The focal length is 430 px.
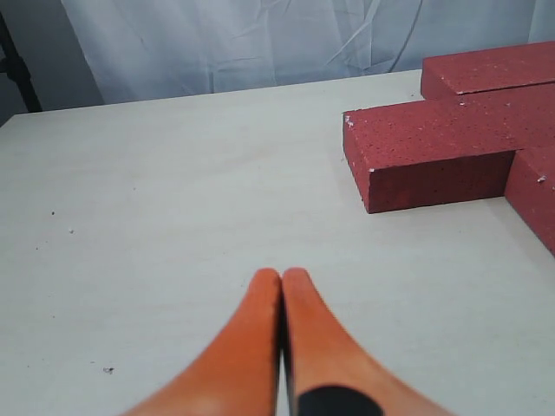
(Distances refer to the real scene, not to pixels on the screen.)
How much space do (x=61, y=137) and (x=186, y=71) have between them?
228mm

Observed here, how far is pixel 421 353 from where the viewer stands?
0.287m

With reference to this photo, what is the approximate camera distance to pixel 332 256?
368 millimetres

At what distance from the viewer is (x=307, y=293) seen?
0.324ft

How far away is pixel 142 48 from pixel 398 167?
0.504 m

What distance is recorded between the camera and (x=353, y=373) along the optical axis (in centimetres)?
6.8

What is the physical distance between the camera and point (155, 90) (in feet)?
2.436

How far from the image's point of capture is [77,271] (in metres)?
0.386

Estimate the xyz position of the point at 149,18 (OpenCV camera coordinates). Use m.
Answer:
(-0.198, -0.266, 0.672)

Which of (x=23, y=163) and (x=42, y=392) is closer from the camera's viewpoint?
(x=42, y=392)

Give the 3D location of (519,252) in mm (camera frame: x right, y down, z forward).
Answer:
(197, 52, 349)

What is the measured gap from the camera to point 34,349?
322mm

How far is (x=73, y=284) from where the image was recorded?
0.374 meters

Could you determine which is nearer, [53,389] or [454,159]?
[53,389]

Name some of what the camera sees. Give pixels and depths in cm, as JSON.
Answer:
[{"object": "end brick", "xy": [425, 152], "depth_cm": 39.0}]

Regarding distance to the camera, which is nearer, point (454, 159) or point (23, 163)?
point (454, 159)

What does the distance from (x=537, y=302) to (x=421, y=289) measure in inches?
3.07

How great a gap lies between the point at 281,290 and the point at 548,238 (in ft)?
1.062
